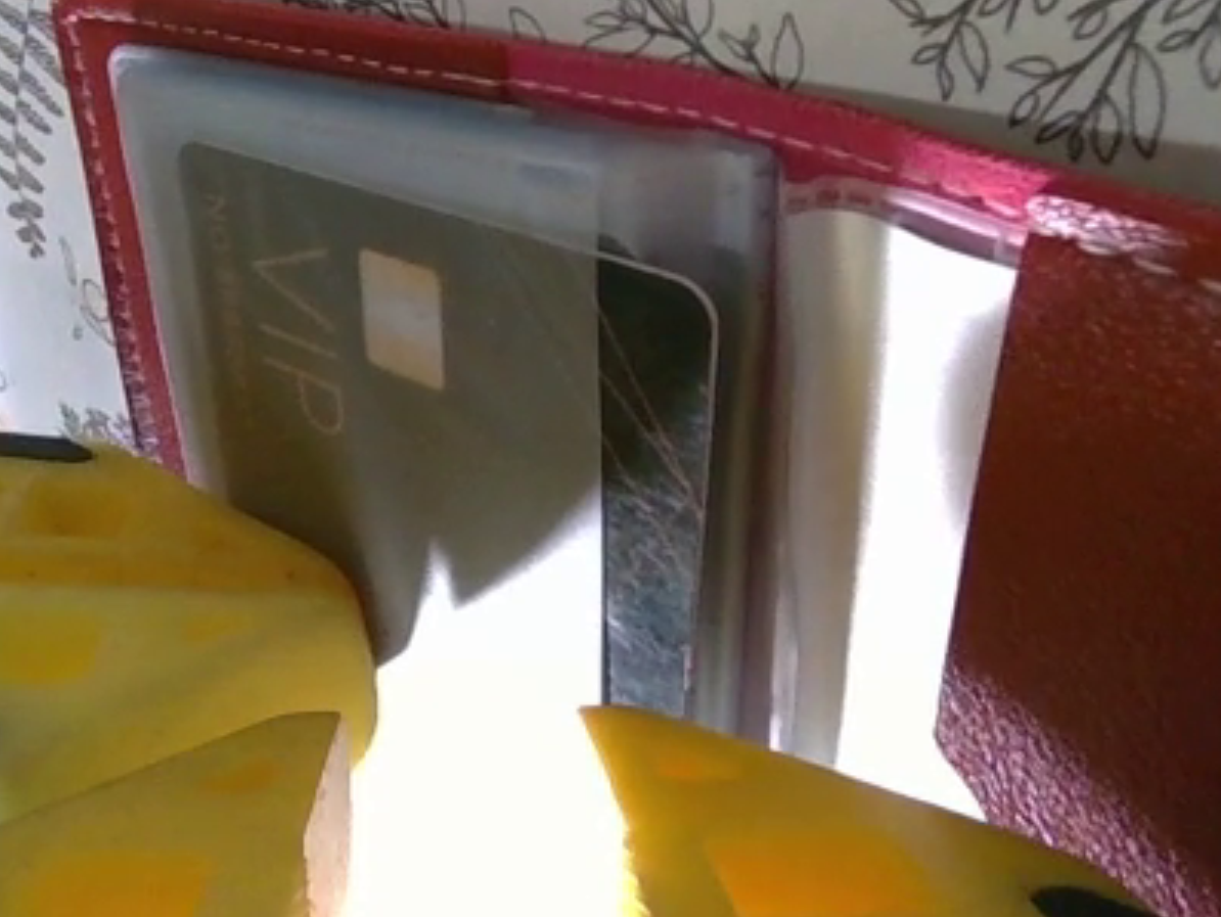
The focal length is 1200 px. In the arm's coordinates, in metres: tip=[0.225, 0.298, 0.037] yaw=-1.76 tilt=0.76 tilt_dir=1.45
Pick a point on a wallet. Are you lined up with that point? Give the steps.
Wallet: at (1102, 415)
Where the gripper would land if lowered straight down: (576, 666)
Gap right in the image ≈ 0.033 m
Gap up in the image ≈ 0.037 m
Image right, in the arm's axes = (cos(yaw), sin(yaw)) = (cos(-1.76), sin(-1.76)) = (-0.188, -0.982)
Image up, in the arm's axes = (-sin(yaw), cos(yaw)) = (0.982, -0.188)
Move = gap right × image right + gap up × image up = 0.033 × (-0.188, -0.982) + 0.037 × (0.982, -0.188) = (0.030, -0.039) m
Target = tip + move = (0.225, 0.298) + (0.030, -0.039) = (0.255, 0.259) m
Distance to move = √(0.030² + (-0.039)²) = 0.049 m
Lined up (within 0.02 m)? 0.049 ≥ 0.02, so no
